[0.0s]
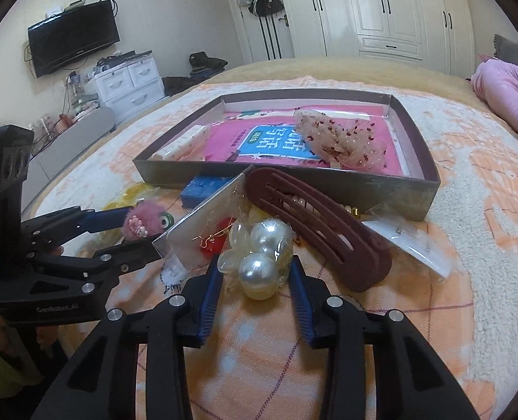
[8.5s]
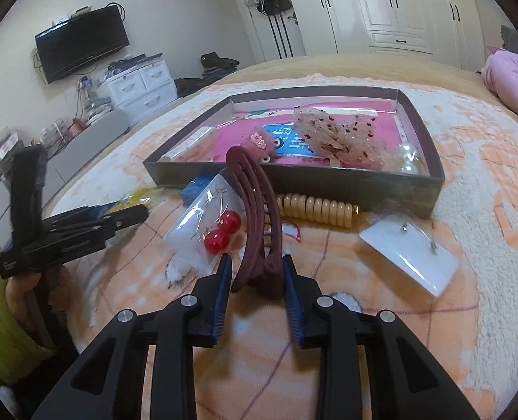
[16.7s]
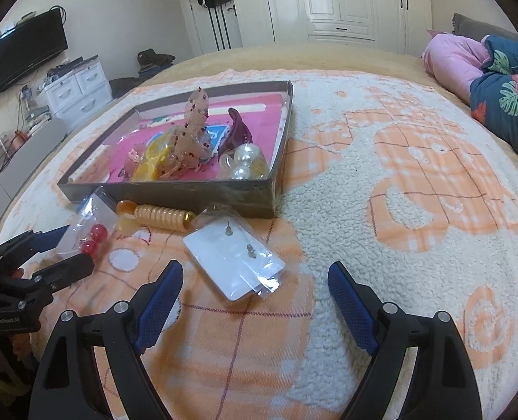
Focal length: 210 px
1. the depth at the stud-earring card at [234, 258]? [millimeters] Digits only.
125
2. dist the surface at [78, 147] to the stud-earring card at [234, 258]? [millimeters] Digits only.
547
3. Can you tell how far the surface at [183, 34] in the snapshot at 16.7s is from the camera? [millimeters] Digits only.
2231
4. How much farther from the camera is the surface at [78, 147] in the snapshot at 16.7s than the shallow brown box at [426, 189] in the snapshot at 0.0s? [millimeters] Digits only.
265
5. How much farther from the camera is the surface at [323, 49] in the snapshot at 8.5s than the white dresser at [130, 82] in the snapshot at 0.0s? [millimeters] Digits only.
785
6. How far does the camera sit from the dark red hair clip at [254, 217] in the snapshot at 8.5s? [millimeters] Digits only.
111
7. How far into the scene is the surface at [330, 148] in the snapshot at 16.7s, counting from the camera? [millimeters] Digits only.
202
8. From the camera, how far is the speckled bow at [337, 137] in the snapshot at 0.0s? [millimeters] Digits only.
170
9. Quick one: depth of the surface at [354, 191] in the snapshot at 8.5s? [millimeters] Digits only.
136
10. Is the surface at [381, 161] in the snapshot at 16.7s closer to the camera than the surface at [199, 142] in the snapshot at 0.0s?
Yes
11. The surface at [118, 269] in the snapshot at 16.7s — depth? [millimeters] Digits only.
141
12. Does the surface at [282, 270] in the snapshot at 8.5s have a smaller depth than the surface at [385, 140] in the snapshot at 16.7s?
Yes
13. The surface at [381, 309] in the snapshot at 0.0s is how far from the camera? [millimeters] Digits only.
93
